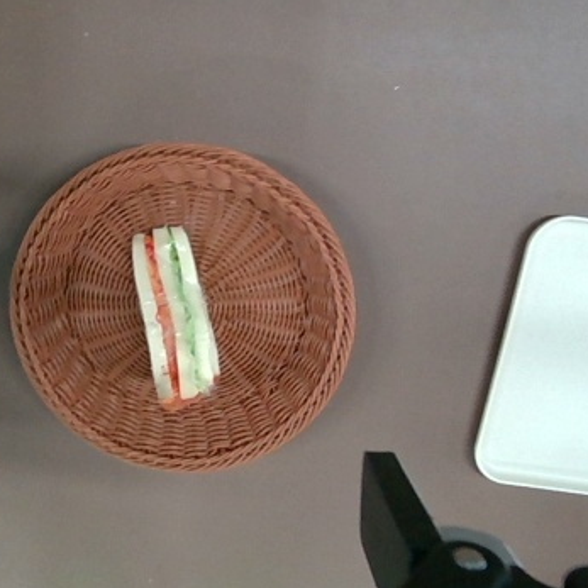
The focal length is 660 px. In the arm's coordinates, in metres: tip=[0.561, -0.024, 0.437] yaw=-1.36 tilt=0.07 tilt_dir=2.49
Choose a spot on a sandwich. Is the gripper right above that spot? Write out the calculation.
Sandwich: pixel (171, 316)
Going straight down, the gripper lands at: (233, 208)
Gap right in the image ≈ -0.047 m
Gap up in the image ≈ -0.076 m
Image right, in the arm's axes = (cos(yaw), sin(yaw)) = (cos(-1.36), sin(-1.36)) = (0.209, -0.978)
Image up, in the arm's axes = (-sin(yaw), cos(yaw)) = (0.978, 0.209)
Move = gap right · image right + gap up · image up = -0.047 · (0.209, -0.978) + (-0.076) · (0.978, 0.209) = (-0.084, 0.030) m
Goal = tip + move = (0.561, -0.024) + (-0.084, 0.030) = (0.477, 0.006) m
Length of the move = √((-0.084)² + 0.030²) = 0.089 m
Lined up (within 0.02 m)? 0.089 ≥ 0.02, so no
